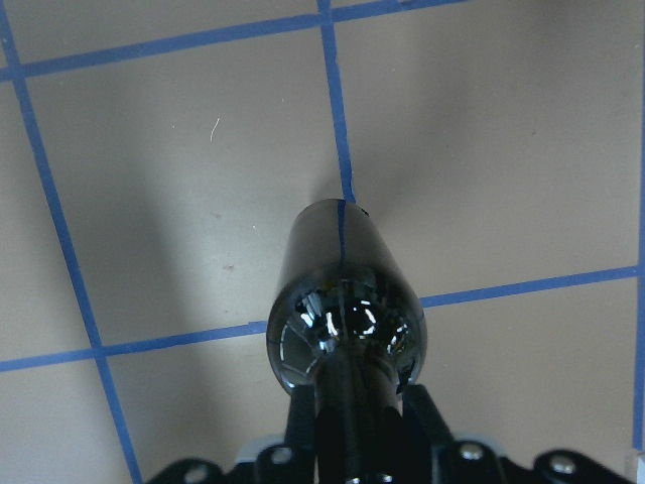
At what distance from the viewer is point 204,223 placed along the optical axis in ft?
1.34

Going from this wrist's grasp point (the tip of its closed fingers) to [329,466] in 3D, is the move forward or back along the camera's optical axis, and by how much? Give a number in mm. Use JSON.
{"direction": "back", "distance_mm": 41}

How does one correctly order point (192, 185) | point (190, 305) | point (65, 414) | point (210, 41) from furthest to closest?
point (65, 414) > point (190, 305) > point (192, 185) > point (210, 41)

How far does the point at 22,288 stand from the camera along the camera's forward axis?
1.388 feet

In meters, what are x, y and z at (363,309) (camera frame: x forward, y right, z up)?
(0.187, 0.014, -0.028)

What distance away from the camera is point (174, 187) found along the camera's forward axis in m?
0.40

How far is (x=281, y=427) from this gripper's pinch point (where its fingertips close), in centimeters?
33.2

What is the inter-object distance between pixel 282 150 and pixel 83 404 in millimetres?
317

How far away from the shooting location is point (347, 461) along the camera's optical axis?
0.387 feet

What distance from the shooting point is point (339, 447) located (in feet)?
0.41

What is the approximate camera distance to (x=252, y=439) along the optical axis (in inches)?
18.31

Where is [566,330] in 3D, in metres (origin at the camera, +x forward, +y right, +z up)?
(0.438, 0.225, -0.086)

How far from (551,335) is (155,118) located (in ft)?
1.33

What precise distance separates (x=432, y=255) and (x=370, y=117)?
13.4 centimetres

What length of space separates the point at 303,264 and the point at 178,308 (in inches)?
9.92

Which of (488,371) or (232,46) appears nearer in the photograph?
(232,46)

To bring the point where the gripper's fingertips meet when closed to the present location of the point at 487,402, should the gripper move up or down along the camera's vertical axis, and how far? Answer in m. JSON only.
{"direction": "down", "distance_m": 0.101}

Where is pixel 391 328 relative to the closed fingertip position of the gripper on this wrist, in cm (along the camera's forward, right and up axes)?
(2.9, 1.5, 2.4)

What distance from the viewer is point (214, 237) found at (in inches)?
16.24

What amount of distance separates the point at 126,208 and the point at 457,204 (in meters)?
0.29

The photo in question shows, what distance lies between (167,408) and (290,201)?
9.47 inches

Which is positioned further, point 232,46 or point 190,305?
point 190,305

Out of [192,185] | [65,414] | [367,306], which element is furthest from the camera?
[65,414]

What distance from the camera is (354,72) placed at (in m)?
0.38

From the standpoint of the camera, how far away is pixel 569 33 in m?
0.37

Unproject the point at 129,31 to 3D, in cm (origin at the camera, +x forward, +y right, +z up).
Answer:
(36.9, -15.8, 16.4)

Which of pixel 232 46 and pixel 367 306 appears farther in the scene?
pixel 232 46
